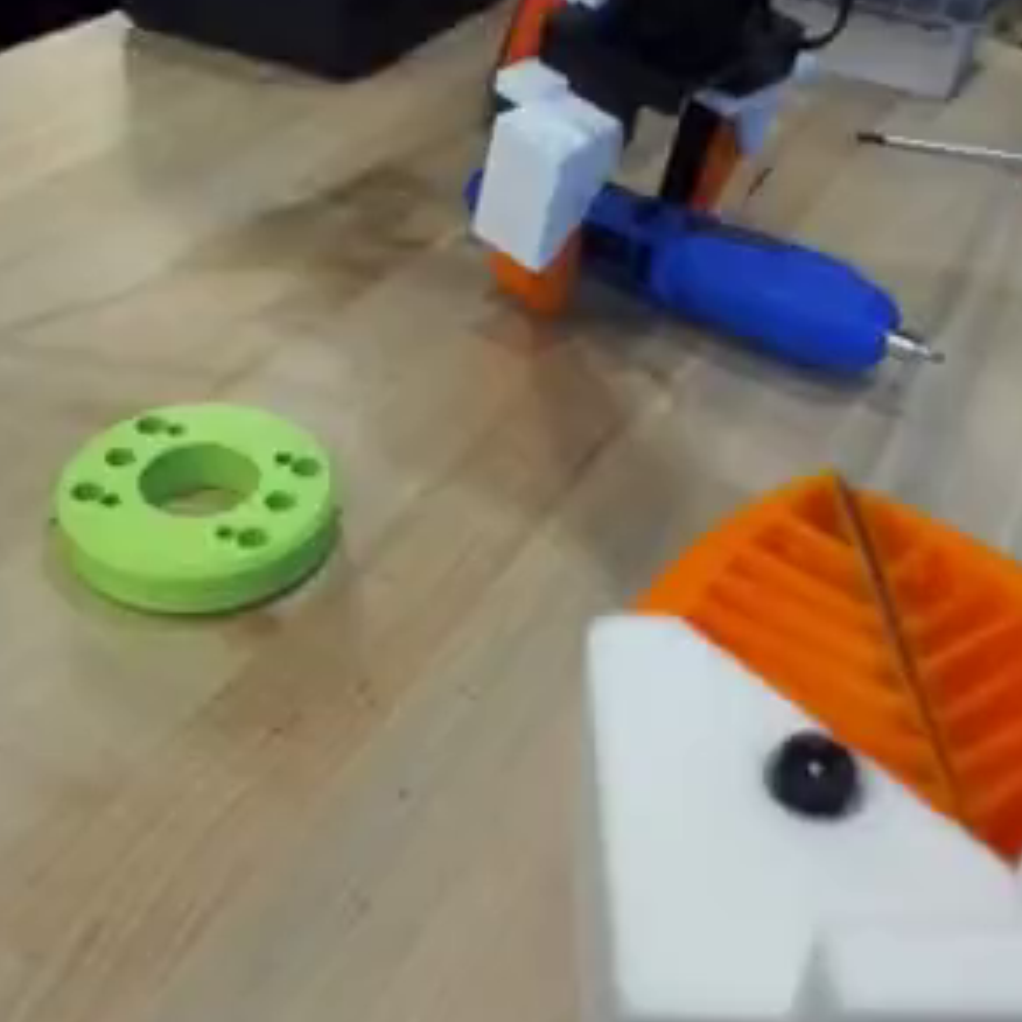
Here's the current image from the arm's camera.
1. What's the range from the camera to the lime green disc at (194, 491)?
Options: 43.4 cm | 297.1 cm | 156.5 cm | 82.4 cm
43.4 cm
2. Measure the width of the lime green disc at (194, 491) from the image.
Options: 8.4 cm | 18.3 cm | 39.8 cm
8.4 cm
